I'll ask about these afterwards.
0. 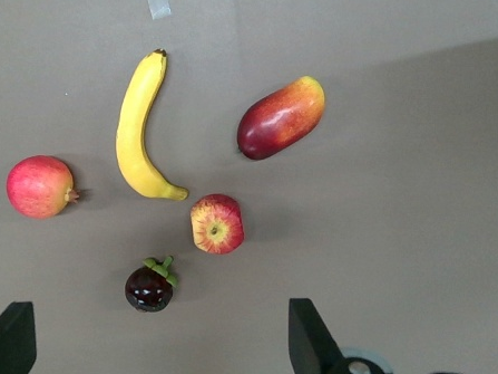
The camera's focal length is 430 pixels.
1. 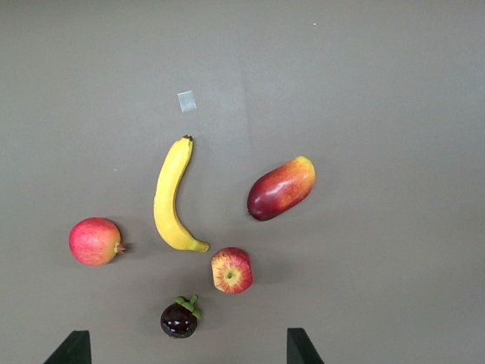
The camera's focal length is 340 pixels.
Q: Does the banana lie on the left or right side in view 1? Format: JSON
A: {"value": "left"}
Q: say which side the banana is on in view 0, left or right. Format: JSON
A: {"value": "left"}
